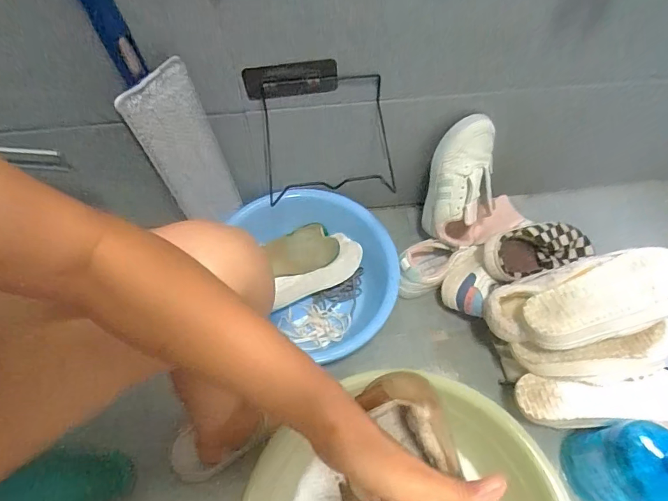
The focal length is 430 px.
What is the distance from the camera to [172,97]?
56.5 cm

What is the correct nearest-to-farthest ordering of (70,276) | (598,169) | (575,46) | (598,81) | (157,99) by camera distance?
(70,276)
(157,99)
(575,46)
(598,81)
(598,169)

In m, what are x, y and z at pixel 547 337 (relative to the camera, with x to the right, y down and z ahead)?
(0.293, 0.119, 0.586)

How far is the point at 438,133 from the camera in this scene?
75.1cm

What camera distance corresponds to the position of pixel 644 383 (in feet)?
2.054

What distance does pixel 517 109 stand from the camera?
0.739 metres

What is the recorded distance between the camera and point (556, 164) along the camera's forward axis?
90.6cm

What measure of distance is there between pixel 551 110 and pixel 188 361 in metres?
0.748

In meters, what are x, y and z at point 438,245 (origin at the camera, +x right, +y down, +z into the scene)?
(0.195, -0.010, 0.799)

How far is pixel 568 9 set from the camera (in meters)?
0.590

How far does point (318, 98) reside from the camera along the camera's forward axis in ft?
2.130

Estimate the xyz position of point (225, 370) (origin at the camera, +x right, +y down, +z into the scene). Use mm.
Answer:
(-74, 82, 292)

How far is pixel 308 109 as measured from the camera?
0.663 m

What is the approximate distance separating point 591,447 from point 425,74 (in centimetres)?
59.0

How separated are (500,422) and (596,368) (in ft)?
0.646

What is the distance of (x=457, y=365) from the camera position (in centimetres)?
77.8

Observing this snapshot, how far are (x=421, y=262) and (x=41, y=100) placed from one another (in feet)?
2.239

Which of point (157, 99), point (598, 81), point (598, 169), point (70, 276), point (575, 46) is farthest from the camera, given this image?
point (598, 169)

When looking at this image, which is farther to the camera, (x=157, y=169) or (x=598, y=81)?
(x=598, y=81)

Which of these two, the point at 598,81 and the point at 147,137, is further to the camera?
the point at 598,81

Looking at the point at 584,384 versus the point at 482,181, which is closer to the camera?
the point at 584,384

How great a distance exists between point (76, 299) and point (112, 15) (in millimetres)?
368

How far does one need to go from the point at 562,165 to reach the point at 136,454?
3.220 ft
